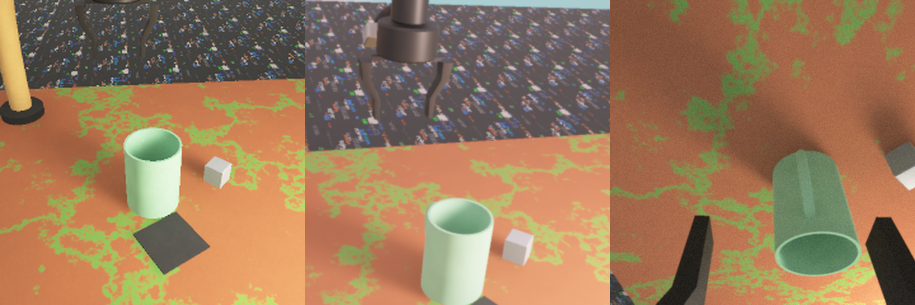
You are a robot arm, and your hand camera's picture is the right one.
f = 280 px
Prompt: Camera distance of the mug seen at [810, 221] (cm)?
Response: 24.7 cm

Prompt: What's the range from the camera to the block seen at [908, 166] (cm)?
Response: 29.1 cm

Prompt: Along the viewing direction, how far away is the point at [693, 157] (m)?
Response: 0.329 m

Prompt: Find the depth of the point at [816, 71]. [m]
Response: 0.258 m

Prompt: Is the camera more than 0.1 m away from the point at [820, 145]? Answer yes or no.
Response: yes

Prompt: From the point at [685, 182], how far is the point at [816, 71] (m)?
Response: 0.213 m

